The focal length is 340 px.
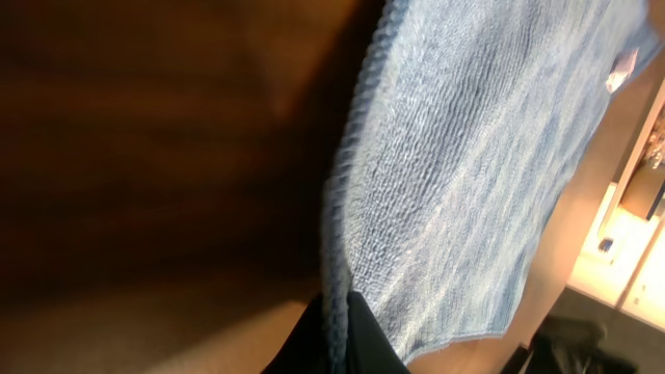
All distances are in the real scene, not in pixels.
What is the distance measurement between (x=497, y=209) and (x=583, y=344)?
24.6 cm

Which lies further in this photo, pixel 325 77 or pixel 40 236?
pixel 325 77

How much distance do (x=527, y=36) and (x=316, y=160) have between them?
0.122 meters

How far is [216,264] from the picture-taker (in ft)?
0.247

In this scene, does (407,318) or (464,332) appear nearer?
(407,318)

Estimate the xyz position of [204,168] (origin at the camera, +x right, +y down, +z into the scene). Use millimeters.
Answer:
(-25, -4, 66)

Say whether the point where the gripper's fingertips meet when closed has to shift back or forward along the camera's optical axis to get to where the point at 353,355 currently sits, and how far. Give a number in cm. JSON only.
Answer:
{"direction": "back", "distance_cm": 3.5}

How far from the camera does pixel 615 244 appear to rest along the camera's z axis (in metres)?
3.133

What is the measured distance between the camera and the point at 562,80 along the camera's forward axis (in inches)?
7.82

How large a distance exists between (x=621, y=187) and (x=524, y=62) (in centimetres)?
109.7

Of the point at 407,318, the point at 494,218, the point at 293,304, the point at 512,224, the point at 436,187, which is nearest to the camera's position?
the point at 293,304

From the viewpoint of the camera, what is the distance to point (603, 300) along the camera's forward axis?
122.02 inches

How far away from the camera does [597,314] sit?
3.024m

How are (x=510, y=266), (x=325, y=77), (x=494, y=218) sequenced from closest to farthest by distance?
(x=325, y=77)
(x=494, y=218)
(x=510, y=266)

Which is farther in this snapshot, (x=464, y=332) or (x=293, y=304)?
(x=464, y=332)

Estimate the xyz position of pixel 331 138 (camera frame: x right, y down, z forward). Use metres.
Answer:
(-0.001, -0.013, 0.088)

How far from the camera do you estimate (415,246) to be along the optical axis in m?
0.137

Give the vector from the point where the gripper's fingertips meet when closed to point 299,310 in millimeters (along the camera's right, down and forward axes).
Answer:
(-10, 4, 8)

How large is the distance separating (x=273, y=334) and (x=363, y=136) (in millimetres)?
62

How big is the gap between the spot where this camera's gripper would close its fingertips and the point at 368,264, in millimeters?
25

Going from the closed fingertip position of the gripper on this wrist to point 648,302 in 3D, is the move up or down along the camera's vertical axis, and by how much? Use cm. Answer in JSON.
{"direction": "down", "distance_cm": 95.9}

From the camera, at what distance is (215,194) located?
0.227 feet

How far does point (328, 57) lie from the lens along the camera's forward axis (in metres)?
0.078

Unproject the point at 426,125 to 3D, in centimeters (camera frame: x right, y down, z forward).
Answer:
(3.1, -2.1, 11.4)

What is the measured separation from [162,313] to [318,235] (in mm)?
43

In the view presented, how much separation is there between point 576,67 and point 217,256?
23.9 cm

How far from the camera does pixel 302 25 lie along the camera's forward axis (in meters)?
0.070
